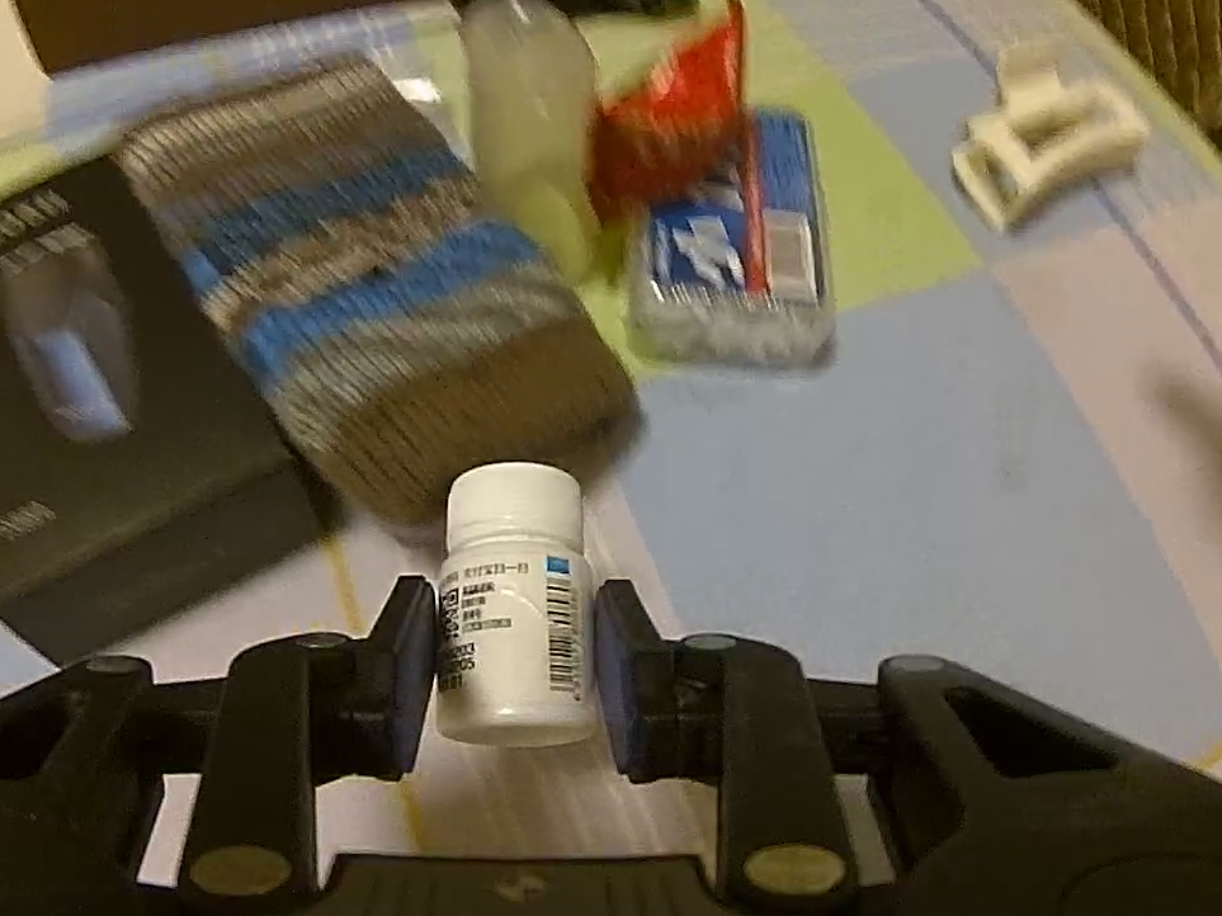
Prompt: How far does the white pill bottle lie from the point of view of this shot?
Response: 13.6 cm

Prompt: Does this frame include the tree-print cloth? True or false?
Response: false

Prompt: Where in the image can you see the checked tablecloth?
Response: (989,404)

